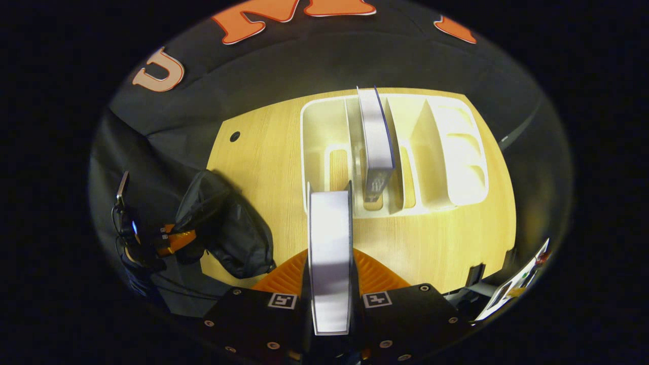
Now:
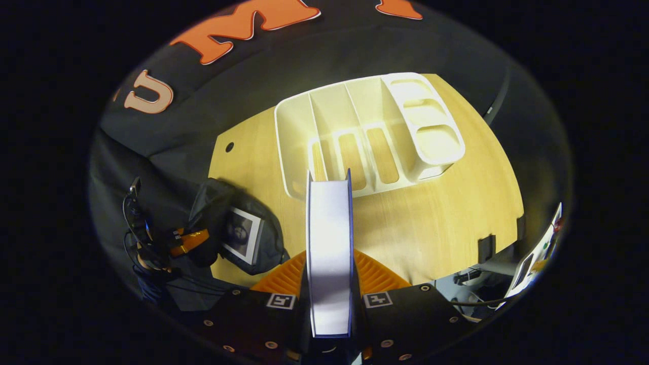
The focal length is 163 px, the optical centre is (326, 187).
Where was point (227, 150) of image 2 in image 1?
[231, 139]
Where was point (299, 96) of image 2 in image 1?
[333, 99]
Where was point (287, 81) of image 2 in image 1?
[312, 75]
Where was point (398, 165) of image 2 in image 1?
[417, 190]
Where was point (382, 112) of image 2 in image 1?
[411, 131]
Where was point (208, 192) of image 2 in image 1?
[203, 187]
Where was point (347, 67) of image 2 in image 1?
[381, 73]
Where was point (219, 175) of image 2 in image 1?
[218, 167]
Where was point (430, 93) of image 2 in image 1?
[471, 126]
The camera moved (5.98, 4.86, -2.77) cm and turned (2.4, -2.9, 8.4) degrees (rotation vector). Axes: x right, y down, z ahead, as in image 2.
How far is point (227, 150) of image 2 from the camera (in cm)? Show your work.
Same point in image 1: (231, 139)
Lens distortion: too large to triangulate
Depth by eye ≈ 63.0 cm
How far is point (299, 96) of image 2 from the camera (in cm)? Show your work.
Same point in image 1: (333, 99)
Lens distortion: too large to triangulate
Depth by eye ≈ 29.8 cm
